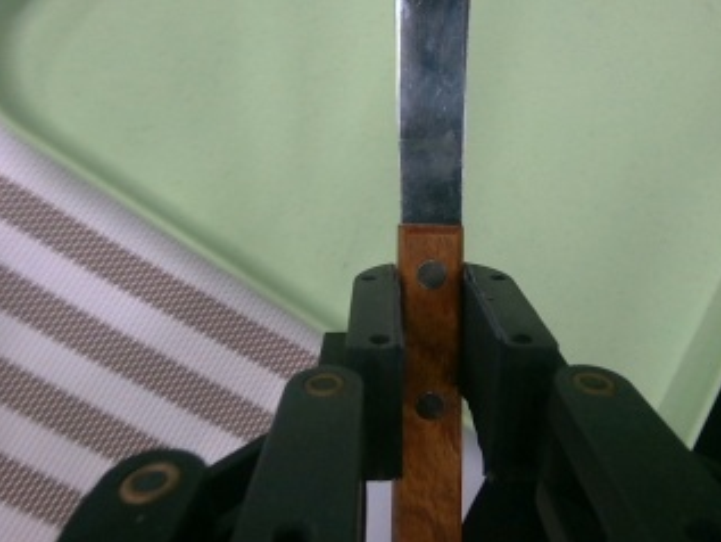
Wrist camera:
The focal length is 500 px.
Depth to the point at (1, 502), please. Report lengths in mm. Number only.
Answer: 153
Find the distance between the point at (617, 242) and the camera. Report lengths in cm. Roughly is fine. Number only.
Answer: 18
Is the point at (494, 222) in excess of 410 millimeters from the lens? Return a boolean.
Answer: False
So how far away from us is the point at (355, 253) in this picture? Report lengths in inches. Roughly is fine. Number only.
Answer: 7
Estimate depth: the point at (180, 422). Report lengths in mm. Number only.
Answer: 161
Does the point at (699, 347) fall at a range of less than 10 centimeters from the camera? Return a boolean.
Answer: False
